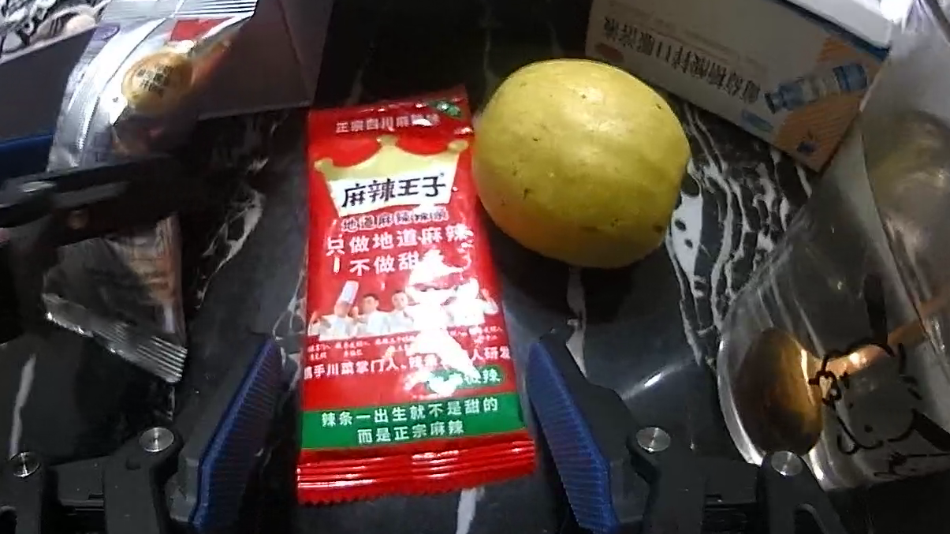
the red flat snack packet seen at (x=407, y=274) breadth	5.3 centimeters
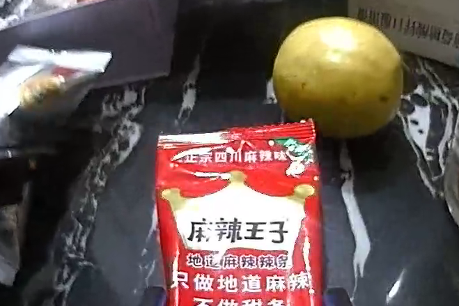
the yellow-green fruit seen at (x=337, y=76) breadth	5.8 centimeters
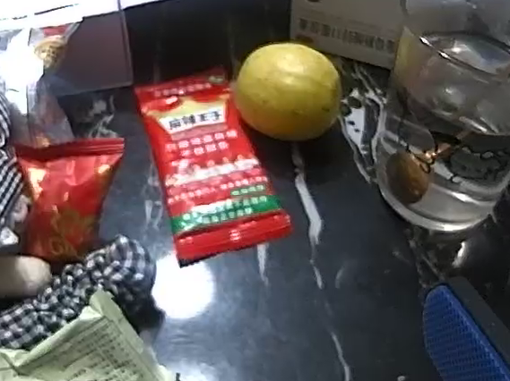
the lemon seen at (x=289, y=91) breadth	6.0 centimeters
